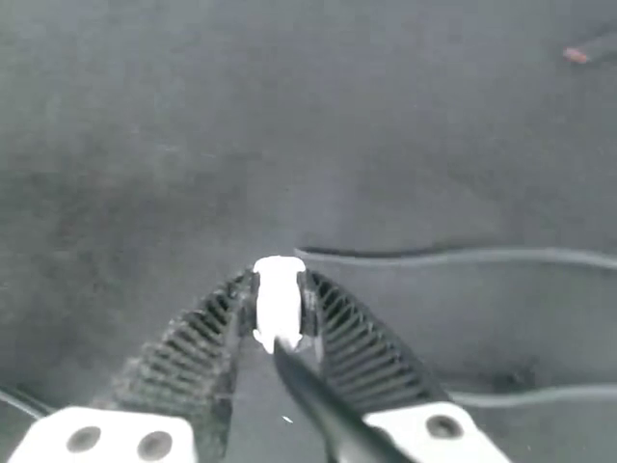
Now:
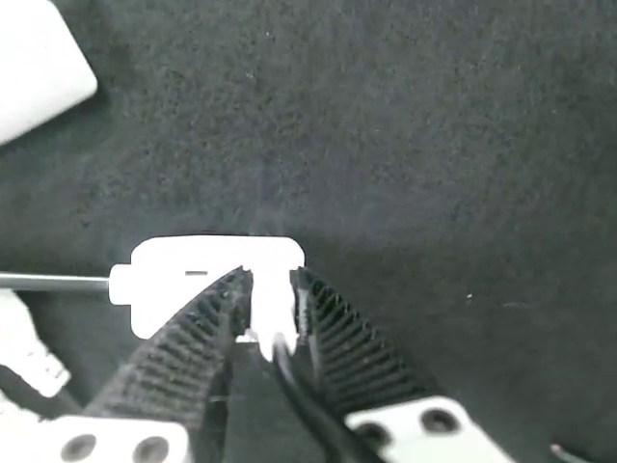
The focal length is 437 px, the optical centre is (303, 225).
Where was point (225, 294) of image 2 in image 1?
moved
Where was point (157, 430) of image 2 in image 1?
on the gripper
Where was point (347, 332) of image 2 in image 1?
on the gripper
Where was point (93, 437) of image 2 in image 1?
on the gripper
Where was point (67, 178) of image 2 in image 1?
out of view
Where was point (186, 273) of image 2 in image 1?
out of view
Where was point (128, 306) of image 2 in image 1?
out of view
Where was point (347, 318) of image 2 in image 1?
on the gripper
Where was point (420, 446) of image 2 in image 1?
on the gripper
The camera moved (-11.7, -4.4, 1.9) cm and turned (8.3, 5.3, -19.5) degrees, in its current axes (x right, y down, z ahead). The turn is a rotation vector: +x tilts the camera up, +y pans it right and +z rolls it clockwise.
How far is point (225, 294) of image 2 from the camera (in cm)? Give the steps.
Same point in image 1: it moved, so can't triangulate
Depth: about 11.5 cm
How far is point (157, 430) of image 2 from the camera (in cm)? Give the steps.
Same point in image 1: it moves with the camera, so can't triangulate
Depth: about 7.4 cm
